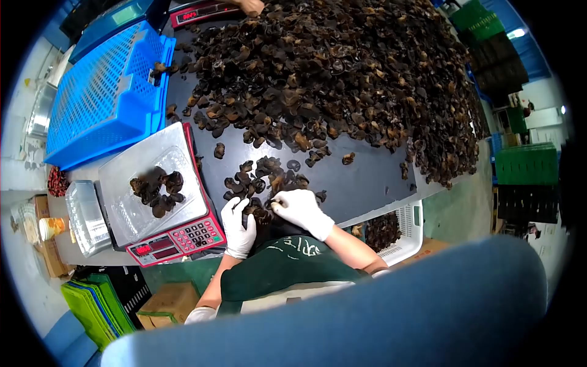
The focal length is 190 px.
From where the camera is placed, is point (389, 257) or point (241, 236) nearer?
point (241, 236)

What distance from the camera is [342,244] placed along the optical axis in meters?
0.382

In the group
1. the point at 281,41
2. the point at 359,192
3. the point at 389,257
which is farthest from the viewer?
the point at 389,257

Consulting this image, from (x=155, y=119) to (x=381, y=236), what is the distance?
3.839ft

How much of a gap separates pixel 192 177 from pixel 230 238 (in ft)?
0.527

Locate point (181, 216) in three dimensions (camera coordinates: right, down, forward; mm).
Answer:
(-229, 66, 360)

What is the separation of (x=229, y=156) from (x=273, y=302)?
14.57 inches

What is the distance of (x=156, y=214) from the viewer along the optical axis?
0.331m

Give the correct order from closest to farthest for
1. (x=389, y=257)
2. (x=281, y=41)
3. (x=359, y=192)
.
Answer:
(x=281, y=41) → (x=359, y=192) → (x=389, y=257)

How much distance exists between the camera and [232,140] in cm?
48.2

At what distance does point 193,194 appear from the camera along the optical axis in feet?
1.178

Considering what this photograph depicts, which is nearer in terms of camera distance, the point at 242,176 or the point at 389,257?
the point at 242,176

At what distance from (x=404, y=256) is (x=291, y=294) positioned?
2.932 ft

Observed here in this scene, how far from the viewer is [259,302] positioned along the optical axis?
0.226 m

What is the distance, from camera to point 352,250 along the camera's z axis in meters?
0.378

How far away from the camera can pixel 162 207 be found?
1.075 feet

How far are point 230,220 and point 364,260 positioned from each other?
316 millimetres

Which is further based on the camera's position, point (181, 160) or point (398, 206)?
point (398, 206)

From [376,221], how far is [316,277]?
872 millimetres

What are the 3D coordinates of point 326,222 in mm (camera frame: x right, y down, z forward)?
(87, 79, 400)

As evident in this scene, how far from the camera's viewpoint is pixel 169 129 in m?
0.352

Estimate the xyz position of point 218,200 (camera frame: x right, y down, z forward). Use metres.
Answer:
(-0.178, 0.037, 0.467)

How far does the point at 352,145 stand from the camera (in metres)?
0.528
